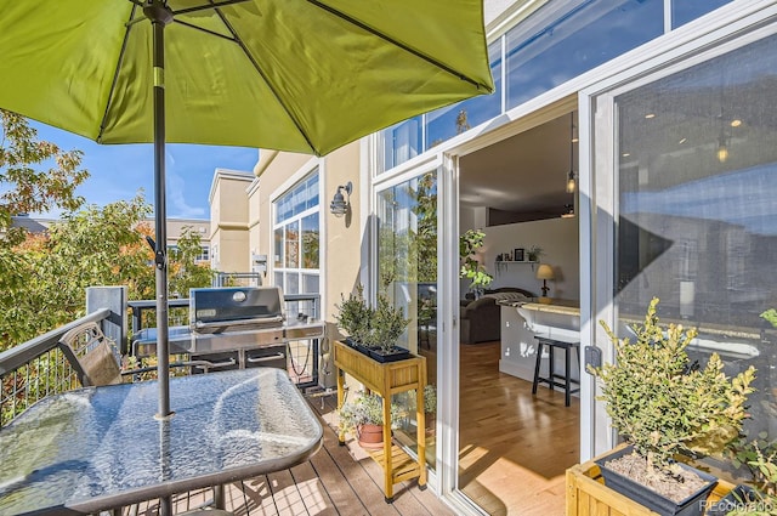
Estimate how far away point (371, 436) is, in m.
2.775
